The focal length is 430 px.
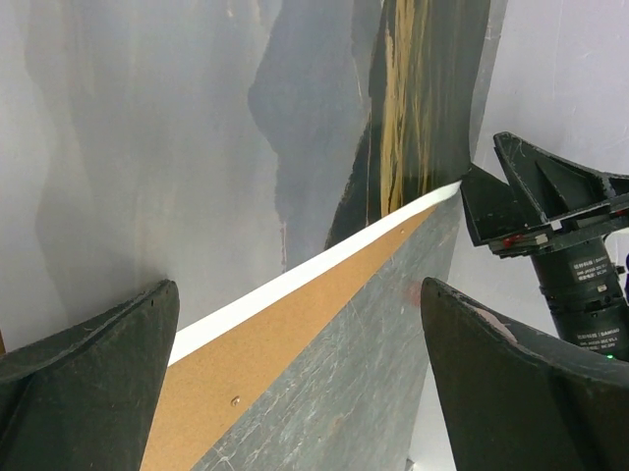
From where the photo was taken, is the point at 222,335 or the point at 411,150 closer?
the point at 222,335

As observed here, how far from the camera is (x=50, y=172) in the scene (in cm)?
10.8

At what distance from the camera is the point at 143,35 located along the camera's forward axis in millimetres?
120

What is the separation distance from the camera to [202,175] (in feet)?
0.499

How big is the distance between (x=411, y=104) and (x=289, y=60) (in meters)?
0.138

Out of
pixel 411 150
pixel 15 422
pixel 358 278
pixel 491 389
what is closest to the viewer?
pixel 15 422

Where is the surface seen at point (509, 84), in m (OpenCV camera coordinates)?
(0.223, -0.173, 0.492)

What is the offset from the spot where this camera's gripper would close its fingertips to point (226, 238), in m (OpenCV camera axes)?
(-0.029, -0.018, 0.022)

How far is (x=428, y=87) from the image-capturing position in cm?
30.4

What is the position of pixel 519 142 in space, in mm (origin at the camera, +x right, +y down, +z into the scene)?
(161, -73, 337)

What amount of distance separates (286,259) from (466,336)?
11.6 centimetres

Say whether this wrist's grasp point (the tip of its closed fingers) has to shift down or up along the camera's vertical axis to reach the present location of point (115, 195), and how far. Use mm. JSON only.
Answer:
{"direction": "up", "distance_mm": 31}

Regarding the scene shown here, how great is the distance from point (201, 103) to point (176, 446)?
0.140m

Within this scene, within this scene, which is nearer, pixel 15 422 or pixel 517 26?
pixel 15 422

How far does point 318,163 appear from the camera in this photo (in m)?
0.213

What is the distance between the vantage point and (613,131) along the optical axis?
448mm

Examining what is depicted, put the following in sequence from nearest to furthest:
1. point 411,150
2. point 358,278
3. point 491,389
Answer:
point 491,389 < point 358,278 < point 411,150

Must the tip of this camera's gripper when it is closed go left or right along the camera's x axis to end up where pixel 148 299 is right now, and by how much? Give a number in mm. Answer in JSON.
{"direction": "left", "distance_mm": 41}

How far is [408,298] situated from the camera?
41.4 centimetres

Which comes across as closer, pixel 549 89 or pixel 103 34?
pixel 103 34

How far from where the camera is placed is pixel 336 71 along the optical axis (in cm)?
20.5

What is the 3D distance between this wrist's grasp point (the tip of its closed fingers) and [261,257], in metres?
0.049

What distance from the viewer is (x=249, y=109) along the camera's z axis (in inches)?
6.40

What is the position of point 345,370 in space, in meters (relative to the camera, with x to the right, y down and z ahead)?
(0.023, 0.102, 0.323)

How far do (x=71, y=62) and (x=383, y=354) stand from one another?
35.1cm

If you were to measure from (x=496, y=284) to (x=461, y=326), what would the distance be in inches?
18.36

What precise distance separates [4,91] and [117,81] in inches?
1.14
